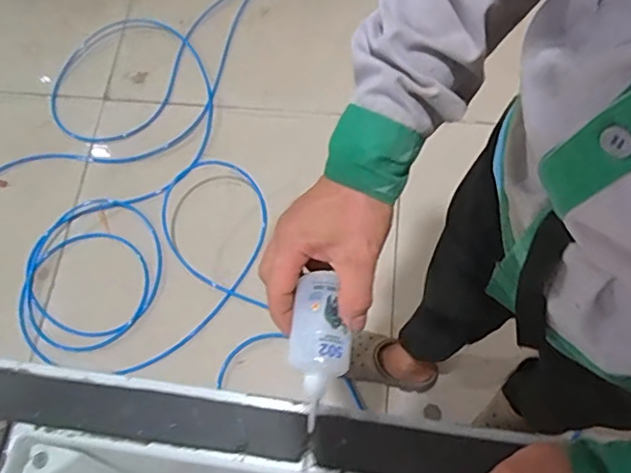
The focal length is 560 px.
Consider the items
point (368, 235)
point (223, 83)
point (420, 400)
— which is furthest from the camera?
point (223, 83)

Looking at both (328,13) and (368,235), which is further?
(328,13)

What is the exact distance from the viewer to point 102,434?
0.427 meters

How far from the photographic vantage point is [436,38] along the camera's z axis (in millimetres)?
374

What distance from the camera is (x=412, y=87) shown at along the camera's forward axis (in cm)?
37.7

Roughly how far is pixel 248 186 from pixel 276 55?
413 millimetres

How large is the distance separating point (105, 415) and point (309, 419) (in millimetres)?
162

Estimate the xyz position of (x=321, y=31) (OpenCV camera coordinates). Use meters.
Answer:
(0.017, -0.573, 1.599)

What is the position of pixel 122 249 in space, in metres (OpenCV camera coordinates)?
(-0.459, 0.031, 1.337)

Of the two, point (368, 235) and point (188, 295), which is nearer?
point (368, 235)

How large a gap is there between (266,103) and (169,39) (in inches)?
13.39

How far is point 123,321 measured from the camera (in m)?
1.282

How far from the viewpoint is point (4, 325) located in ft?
4.338

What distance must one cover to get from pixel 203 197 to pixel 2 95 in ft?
2.133

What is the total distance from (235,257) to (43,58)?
79.8 centimetres

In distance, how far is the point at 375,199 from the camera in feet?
1.303

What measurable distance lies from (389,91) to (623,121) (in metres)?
0.174

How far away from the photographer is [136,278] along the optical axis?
4.328 ft

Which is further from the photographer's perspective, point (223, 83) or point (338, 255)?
point (223, 83)

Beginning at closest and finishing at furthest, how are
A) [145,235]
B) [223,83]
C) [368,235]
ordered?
[368,235], [145,235], [223,83]

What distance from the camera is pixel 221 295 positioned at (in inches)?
50.73

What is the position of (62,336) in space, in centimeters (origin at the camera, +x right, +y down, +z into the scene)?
(-58.0, 23.0, 127.4)

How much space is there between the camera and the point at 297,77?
5.067 feet
